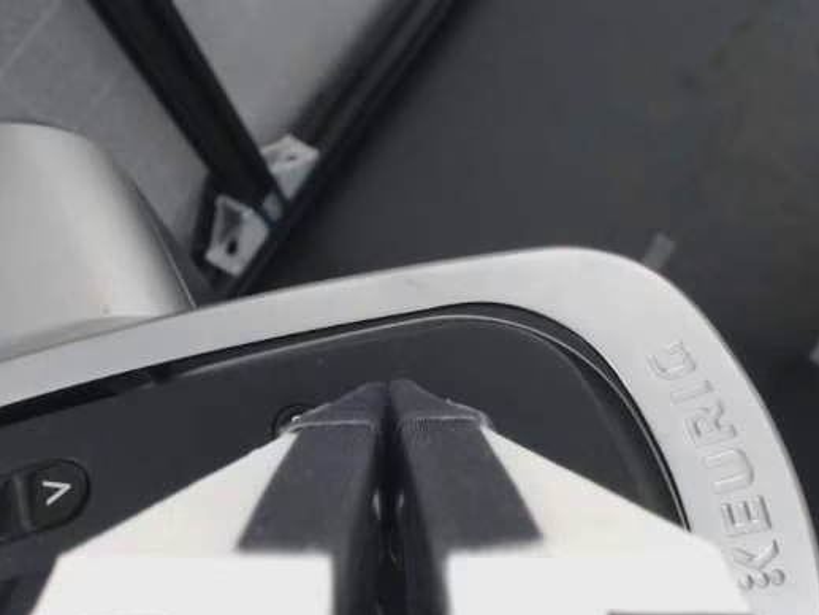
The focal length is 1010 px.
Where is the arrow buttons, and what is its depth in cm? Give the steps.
Position in the image: (19, 500)
Opposite edges: (13, 471), (34, 532)
Span in pixels = √((34 - 13)² + (532 - 471)²) = 65 px
Real span ≈ 1.1 cm
Depth = focal length × real span / span in pixels = 1010 × 1.1 / 65 = 17.1 cm
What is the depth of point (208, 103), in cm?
41.0
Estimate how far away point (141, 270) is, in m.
0.203
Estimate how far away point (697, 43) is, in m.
0.479
